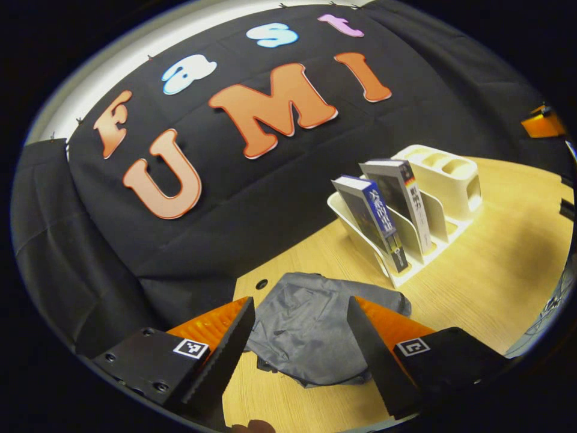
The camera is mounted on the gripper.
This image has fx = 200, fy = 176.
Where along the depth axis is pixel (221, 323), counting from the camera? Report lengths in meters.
0.10
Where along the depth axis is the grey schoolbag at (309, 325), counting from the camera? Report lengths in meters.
0.35
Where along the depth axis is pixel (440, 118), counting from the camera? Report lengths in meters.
0.61
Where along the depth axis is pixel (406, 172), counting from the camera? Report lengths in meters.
0.30
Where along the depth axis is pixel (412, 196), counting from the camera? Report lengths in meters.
0.31
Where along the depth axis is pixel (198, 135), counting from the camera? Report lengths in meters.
0.56
